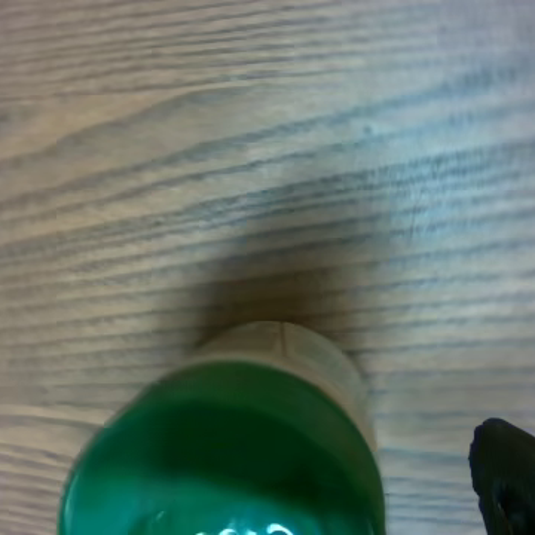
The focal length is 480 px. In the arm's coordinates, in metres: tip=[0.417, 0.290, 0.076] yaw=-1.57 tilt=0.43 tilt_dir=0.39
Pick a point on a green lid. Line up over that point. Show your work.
Green lid: at (232, 455)
Going straight down, the gripper lands at: (241, 442)
Error right in the picture ≈ 0.001 m
Error up in the picture ≈ 0.001 m
Picture right, in the arm's axes = (cos(yaw), sin(yaw)) = (cos(-1.57), sin(-1.57)) = (0.001, -1.000)
Picture up, in the arm's axes = (-sin(yaw), cos(yaw)) = (1.000, 0.001)
Move = error right * picture right + error up * picture up = 0.001 * (0.001, -1.000) + 0.001 * (1.000, 0.001) = (0.001, -0.001) m
Target = tip + move = (0.417, 0.290) + (0.001, -0.001) = (0.418, 0.289) m
Length of the move = sqrt(0.001^2 + (-0.001)^2) = 0.001 m
Lined up to begin with (within 0.02 m)? 0.001 < 0.02, so yes
